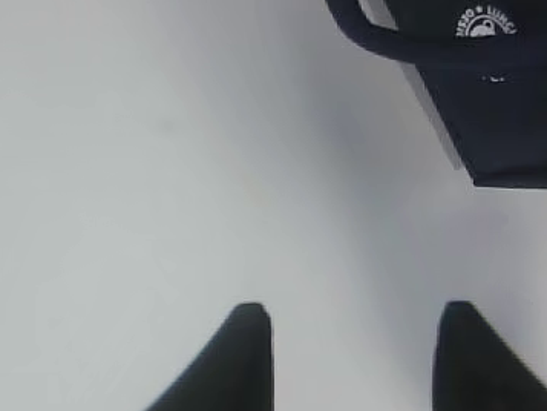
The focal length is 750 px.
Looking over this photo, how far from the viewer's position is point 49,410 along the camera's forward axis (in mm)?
366

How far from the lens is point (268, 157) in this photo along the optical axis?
37.5 centimetres

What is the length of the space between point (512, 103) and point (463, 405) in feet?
0.824

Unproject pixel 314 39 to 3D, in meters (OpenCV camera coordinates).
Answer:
(0.021, -0.083, 0.373)

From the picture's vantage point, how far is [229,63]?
36.6 cm

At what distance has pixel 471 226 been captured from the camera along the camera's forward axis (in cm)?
40.0

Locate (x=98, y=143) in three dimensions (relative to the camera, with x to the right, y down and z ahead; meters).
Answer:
(-0.081, -0.029, 0.358)

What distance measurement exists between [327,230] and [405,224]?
43 mm

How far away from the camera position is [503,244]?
15.95 inches

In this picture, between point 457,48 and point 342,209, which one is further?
point 342,209

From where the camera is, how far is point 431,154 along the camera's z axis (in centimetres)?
39.2

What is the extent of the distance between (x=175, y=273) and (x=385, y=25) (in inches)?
6.34

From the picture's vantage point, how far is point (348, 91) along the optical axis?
379mm

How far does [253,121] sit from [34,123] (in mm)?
100

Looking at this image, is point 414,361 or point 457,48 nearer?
point 457,48

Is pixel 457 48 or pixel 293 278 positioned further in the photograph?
pixel 293 278

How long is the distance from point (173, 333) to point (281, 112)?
0.119 meters

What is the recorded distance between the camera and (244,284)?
0.379m

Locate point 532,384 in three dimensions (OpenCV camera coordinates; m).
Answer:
(0.031, 0.022, 0.091)

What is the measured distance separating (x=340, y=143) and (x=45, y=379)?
0.177 metres

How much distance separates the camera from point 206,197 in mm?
370
